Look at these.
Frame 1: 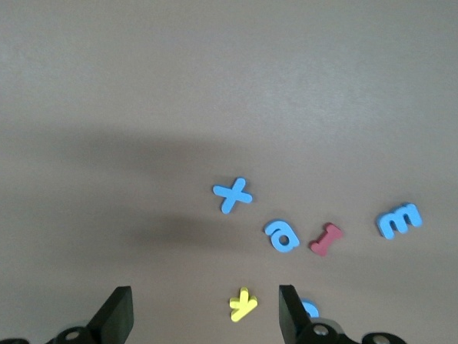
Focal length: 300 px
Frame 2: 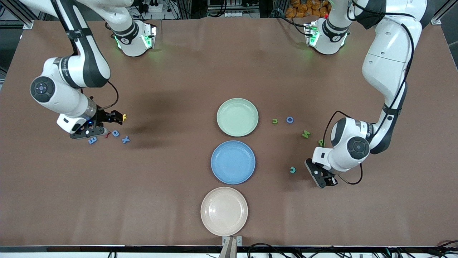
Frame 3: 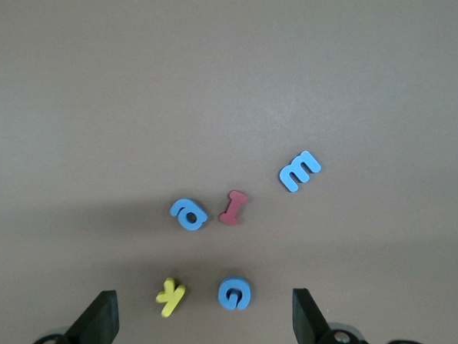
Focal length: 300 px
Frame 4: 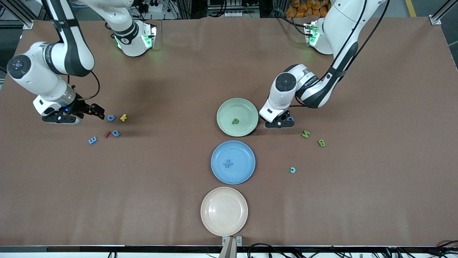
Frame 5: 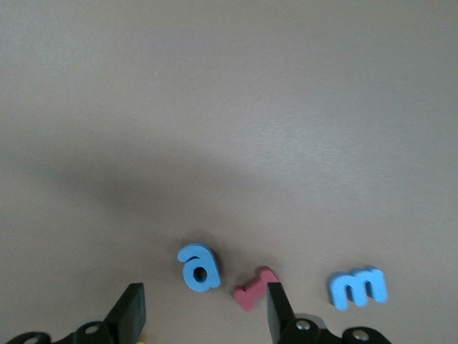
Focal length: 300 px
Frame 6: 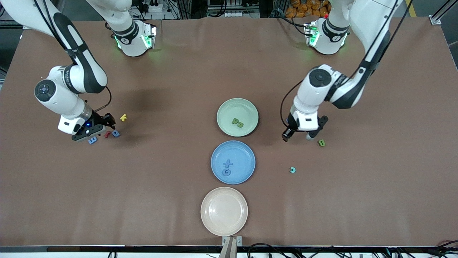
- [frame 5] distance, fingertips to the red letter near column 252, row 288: 5 cm
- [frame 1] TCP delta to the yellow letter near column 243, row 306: right 3 cm; down 8 cm; forward 13 cm
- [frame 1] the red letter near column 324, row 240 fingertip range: 16 cm
